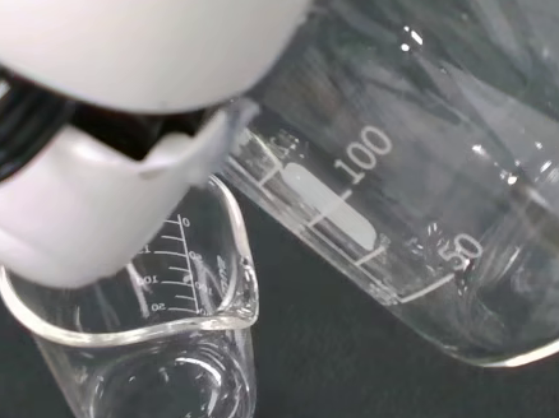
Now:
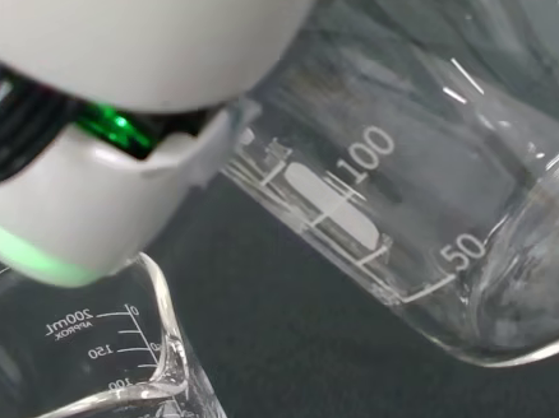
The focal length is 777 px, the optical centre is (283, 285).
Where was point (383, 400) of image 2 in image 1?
[378, 331]
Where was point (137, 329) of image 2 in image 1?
[182, 242]
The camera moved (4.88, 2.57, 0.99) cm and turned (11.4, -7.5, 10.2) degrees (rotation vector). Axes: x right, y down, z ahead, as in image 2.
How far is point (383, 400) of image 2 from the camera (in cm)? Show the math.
In image 1: (378, 331)
Lens distortion: small
Without the rotation = (378, 331) rotated by (-11.4, 7.5, -10.2) degrees = (509, 465)
Disparity in x = 509 - 383 = 126 px
Pixels from centre = 509 - 283 = 226 px
Depth = (focal length * move right - pixels from centre * move ahead) / disparity = (777 * 4.88 - 226 * 0.99) / 126 = (3791.76 - 223.74) / 126 = 3568.02 / 126 = 28.3 cm
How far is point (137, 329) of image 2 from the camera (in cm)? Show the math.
In image 1: (182, 242)
Lens distortion: small
Without the rotation = (182, 242) rotated by (-11.4, 7.5, -10.2) degrees = (291, 406)
Disparity in x = 291 - 137 = 154 px
Pixels from centre = 291 - 283 = 8 px
Depth = (focal length * move right - pixels from centre * move ahead) / disparity = (777 * 4.88 - 8 * 0.99) / 154 = (3791.76 - 7.92) / 154 = 3783.84 / 154 = 24.6 cm
